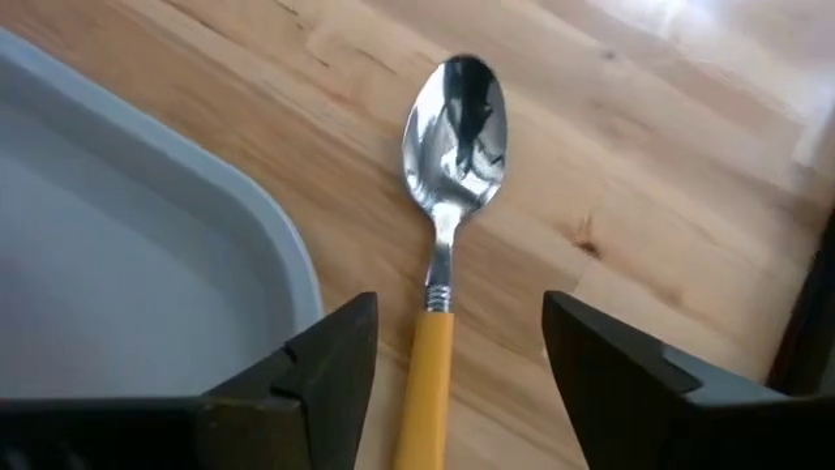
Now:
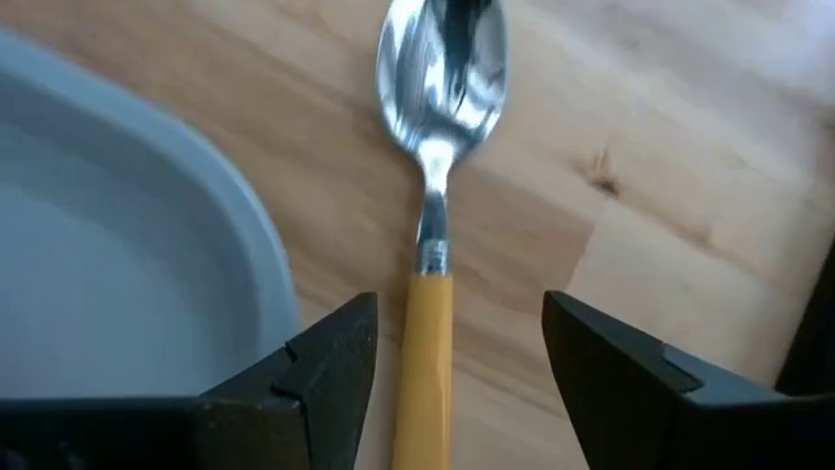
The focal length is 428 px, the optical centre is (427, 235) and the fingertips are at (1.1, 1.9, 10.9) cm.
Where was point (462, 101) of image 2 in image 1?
[468, 173]
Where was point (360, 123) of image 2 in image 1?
[387, 185]
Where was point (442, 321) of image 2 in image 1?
[443, 351]
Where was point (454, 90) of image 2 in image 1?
[463, 166]
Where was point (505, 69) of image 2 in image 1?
[505, 154]
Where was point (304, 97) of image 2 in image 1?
[344, 163]
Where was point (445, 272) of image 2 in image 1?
[448, 310]
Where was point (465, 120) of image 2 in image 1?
[471, 188]
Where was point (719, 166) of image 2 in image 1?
[689, 238]
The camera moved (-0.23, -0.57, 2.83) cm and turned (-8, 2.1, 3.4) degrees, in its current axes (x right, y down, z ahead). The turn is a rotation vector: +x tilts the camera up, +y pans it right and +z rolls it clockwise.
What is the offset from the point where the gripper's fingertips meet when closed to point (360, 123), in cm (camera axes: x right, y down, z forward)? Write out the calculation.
Match in image 1: (387, 185)
Lens distortion: small
Without the rotation = (387, 185) rotated by (8, -2.1, -3.4) degrees = (365, 126)
Parallax in x = 365 − 360 = 5 px, too small to triangulate
Depth ≈ 14.0 cm
Right of the camera = (x − centre x) × depth / focal length = (360 − 427) × 14.0 / 428 = -2.2 cm
Down from the camera = (y − centre y) × depth / focal length = (123 − 235) × 14.0 / 428 = -3.7 cm
From the fingertips = (right, down, depth) − fingertips = (-2.2, -3.7, 14.0) − (1.1, 1.9, 10.9) = (-3.3, -5.6, 3.1) cm
Is that point where the fingertips would close? no
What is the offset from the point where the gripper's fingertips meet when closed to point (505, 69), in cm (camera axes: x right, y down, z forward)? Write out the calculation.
Match in image 1: (505, 154)
Lens distortion: small
Without the rotation = (505, 154) rotated by (8, -2.1, -3.4) degrees = (485, 86)
Parallax in x = 485 − 505 = -20 px
Pixels from centre = 485 − 427 = 58 px
Depth = (focal length × move right − pixels from centre × move ahead) / parallax = (428 × (-0.23) − 58 × 2.83) / (-20) = (-98.44 − 164.14) / (-20) = -262.58 / (-20) = 13.1 cm
Right of the camera = (x − centre x) × depth / focal length = (505 − 427) × 13.1 / 428 = 2.4 cm
Down from the camera = (y − centre y) × depth / focal length = (69 − 235) × 13.1 / 428 = -5.1 cm
From the fingertips = (right, down, depth) − fingertips = (2.4, -5.1, 13.1) − (1.1, 1.9, 10.9) = (1.3, -7.0, 2.2) cm
Is that point where the fingertips would close? no
